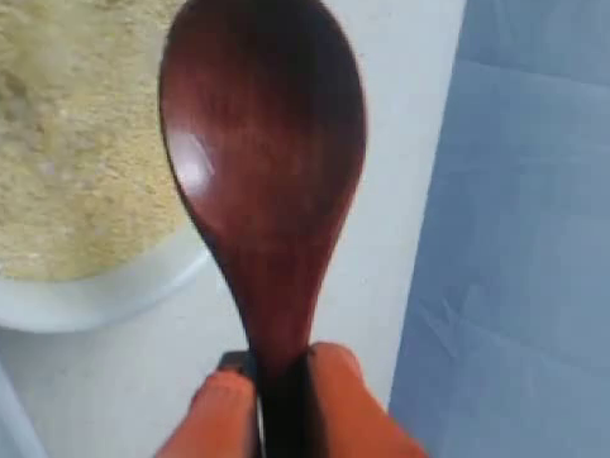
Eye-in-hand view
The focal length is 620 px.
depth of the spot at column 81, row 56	14.1 centimetres
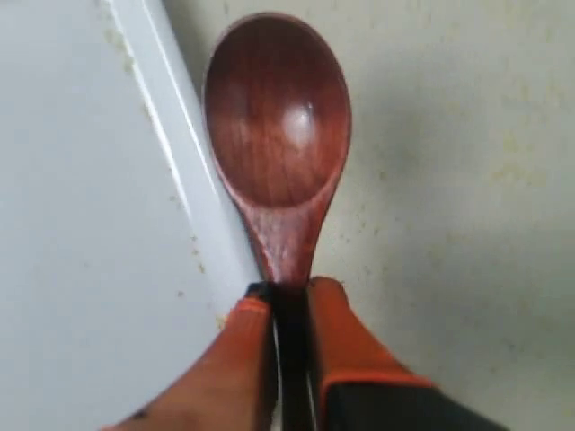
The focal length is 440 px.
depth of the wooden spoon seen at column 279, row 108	10.9 centimetres
